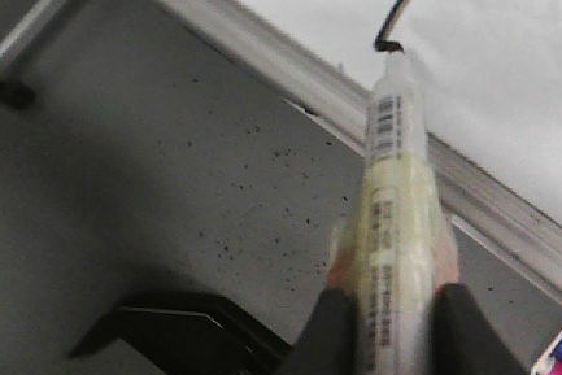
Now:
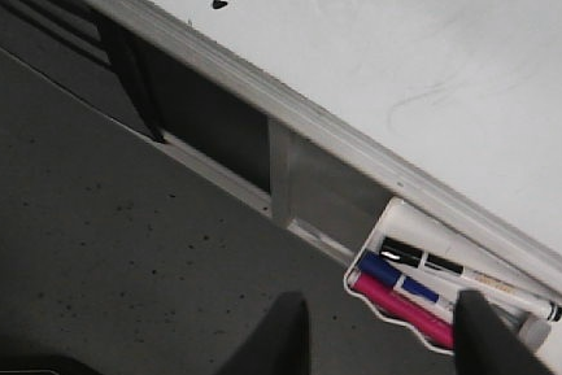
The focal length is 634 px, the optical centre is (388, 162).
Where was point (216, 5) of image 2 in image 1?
[380, 47]
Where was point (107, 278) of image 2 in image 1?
[262, 223]
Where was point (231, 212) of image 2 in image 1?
hidden
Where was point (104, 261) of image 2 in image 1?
[260, 206]
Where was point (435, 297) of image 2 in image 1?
out of view
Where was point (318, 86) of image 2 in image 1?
[538, 182]
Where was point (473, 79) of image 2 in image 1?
out of view
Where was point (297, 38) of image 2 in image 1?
[509, 107]
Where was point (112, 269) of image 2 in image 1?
[267, 214]
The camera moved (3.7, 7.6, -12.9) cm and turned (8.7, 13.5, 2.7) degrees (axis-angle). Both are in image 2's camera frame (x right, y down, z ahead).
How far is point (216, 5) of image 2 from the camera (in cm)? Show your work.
Same point in image 1: (380, 47)
Lens distortion: small
Without the rotation = (380, 47) rotated by (-8.7, -13.5, -2.7) degrees = (225, 147)
Disparity in y = 147 − 5 = 142 px
Pixels from centre = 147 − 162 = -15 px
Depth = (focal length × move down − pixels from centre × move ahead) ÷ disparity = (634 × 7.6 − (-15) × (-12.9)) ÷ 142 = (4818.4 − 193.5) ÷ 142 = 4624.9 ÷ 142 = 32.6 cm
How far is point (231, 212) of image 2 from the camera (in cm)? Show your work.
Same point in image 1: hidden, so can't triangulate
Estimated depth ≈ 115.3 cm
